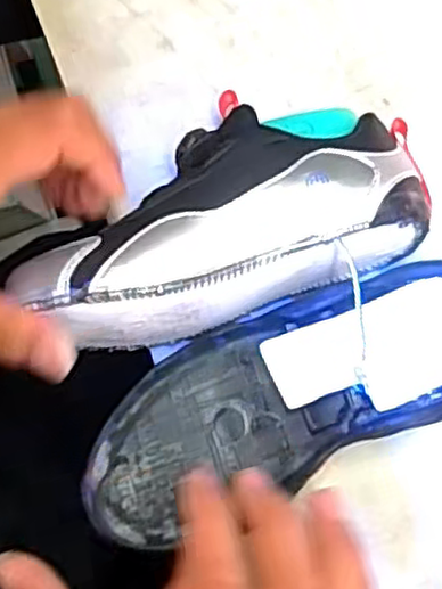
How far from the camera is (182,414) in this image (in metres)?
0.387

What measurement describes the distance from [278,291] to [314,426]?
66mm

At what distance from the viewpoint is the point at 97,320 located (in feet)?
1.165

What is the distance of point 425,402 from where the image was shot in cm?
36.5

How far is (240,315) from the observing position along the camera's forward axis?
0.384 m

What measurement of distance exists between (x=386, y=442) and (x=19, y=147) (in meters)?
0.216

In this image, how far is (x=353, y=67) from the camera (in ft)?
1.420

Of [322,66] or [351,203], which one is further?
[322,66]

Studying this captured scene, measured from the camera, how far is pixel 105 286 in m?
0.335

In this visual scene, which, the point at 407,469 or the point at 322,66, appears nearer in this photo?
the point at 407,469

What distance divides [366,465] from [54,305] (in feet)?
0.534

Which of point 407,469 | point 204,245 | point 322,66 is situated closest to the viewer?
point 204,245

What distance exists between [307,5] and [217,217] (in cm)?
17.9

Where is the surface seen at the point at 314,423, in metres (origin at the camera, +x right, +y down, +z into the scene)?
(0.045, 0.060, 0.381)

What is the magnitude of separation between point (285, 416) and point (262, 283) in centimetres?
6.5

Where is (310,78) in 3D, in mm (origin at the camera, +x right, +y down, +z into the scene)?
(51, -124, 433)

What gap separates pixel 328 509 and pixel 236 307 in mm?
99

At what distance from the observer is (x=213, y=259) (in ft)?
1.136

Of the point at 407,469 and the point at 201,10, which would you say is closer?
the point at 407,469

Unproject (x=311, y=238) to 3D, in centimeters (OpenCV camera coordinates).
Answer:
(4.1, -2.5, 35.0)

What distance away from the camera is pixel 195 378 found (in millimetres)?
390

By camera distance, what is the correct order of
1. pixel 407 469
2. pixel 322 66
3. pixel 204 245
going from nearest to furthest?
pixel 204 245, pixel 407 469, pixel 322 66

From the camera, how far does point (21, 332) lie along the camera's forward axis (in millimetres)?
331
